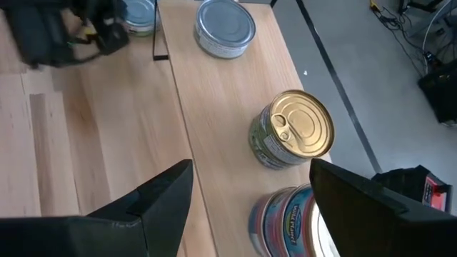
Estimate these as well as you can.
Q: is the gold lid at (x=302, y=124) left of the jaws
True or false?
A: False
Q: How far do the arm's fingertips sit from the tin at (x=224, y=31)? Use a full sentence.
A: From the end effector fingertips to the tin at (x=224, y=31) it is 25.5 cm.
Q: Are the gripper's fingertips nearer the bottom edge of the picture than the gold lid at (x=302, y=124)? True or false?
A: True.
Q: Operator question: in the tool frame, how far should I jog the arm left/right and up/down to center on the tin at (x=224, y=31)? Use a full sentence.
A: The alignment correction needed for the tin at (x=224, y=31) in the gripper's own frame is 2.3 cm left and 6.8 cm up.
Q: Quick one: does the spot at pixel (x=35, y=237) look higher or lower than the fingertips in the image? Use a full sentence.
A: The spot at pixel (x=35, y=237) is lower in the image.
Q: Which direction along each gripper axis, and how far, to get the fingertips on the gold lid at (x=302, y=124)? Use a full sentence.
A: The fingertips will meet the gold lid at (x=302, y=124) after a gripper-frame move of 6.8 cm right, 3.3 cm down and 15.3 cm forward.
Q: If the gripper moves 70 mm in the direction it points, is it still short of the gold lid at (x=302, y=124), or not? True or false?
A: True
